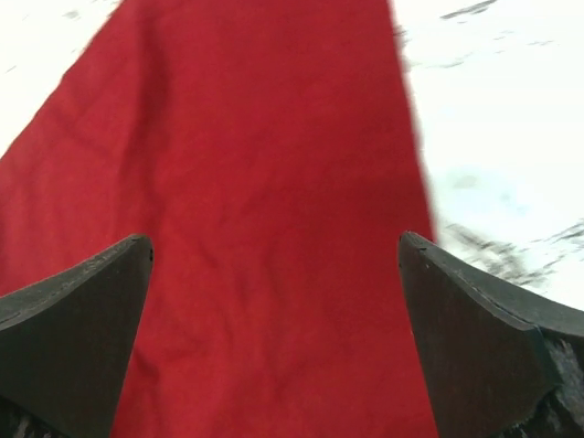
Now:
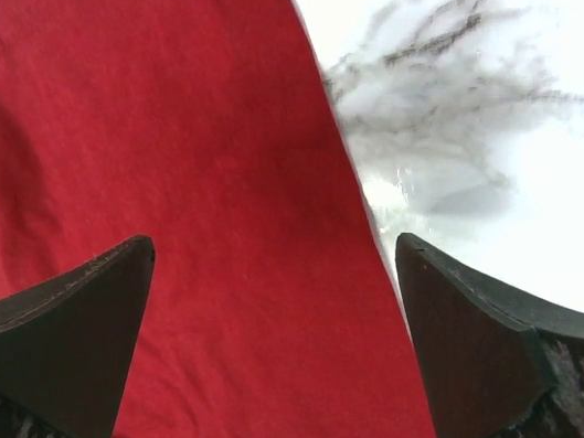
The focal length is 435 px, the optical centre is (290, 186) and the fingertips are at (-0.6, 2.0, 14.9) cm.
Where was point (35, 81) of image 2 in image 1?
[191, 28]
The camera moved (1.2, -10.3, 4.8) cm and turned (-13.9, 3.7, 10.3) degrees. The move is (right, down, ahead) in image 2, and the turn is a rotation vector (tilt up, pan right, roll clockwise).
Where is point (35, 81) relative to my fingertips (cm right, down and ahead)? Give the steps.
In image 1: (191, 28)
Lens distortion: small
Corrected for the turn = (191, 28) rotated by (13.9, -3.7, -10.3) degrees = (105, -83)
Disparity in y = -83 - 81 = -164 px
Pixels from centre = -83 - 186 = -269 px
Depth = (focal length * move down - pixels from centre * move ahead) / disparity = (435 * (-10.3) - (-269) * 4.8) / (-164) = (-4480.5 - (-1291.2)) / (-164) = -3189.3 / (-164) = 19.4 cm
Right of the camera = (x - centre x) * depth / focal length = (35 - 290) * 19.4 / 435 = -11.4 cm
Down from the camera = (y - centre y) * depth / focal length = (81 - 186) * 19.4 / 435 = -4.7 cm
From the fingertips = (right, down, depth) - fingertips = (-11.4, -4.7, 19.4) - (-0.6, 2.0, 14.9) = (-10.8, -6.7, 4.5) cm
Between the fingers? no
